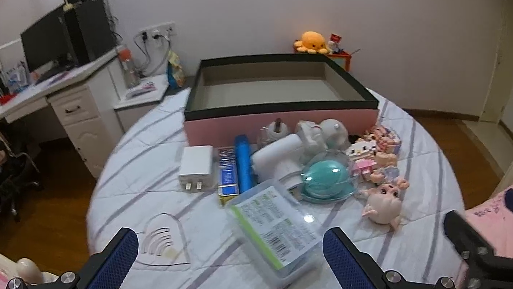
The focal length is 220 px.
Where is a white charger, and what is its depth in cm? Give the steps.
Position in the image: (196, 167)
Endpoints: (180, 168), (212, 168)
Size in pixels = 212 - 180 = 32 px
Physical size ~ 3.8 cm
Distance = focal length * physical size / size in pixels = 220 * 3.8 / 32 = 26.1 cm
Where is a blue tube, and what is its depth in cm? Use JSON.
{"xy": [240, 142], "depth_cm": 27.8}
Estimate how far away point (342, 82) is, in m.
0.361
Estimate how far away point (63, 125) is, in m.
1.003
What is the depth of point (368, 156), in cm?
22.9
